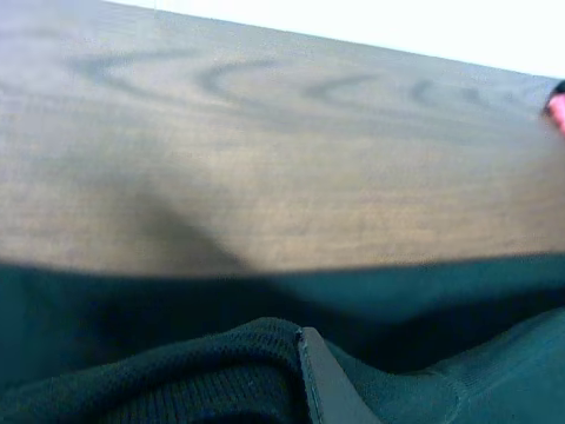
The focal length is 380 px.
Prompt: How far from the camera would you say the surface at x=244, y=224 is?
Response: 11 inches.

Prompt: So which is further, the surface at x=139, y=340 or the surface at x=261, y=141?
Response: The surface at x=261, y=141.

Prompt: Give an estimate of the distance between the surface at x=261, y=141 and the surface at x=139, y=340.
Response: 7 inches.

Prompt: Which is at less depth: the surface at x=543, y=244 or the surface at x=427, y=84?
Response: The surface at x=543, y=244.

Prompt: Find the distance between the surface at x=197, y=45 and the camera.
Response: 14 inches.

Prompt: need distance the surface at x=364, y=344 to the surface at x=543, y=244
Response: 9 inches.

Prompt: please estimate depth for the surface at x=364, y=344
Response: 10 inches.

